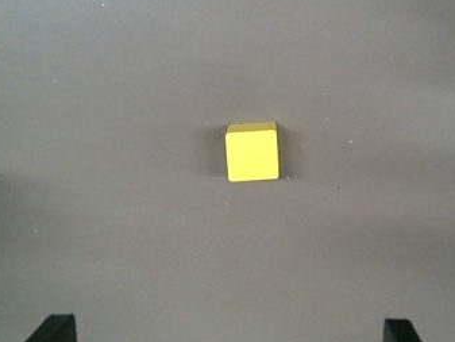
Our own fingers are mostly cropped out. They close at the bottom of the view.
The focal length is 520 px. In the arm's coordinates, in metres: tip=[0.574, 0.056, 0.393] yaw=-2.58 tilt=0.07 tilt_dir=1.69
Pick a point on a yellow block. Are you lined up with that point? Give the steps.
Yellow block: pixel (253, 142)
Spot straight below the gripper: (265, 139)
Offset right in the image: about -0.012 m
Offset up in the image: about -0.003 m
Image right, in the arm's axes = (cos(yaw), sin(yaw)) = (cos(-2.58), sin(-2.58)) = (-0.846, -0.533)
Image up, in the arm's axes = (-sin(yaw), cos(yaw)) = (0.533, -0.846)
Move = offset right * image right + offset up * image up = -0.012 * (-0.846, -0.533) + (-0.003) * (0.533, -0.846) = (0.009, 0.009) m
Target = tip + move = (0.574, 0.056) + (0.009, 0.009) = (0.583, 0.065) m
Length of the move = sqrt(0.009^2 + 0.009^2) = 0.013 m
Lined up (within 0.02 m)? 0.013 < 0.02, so yes
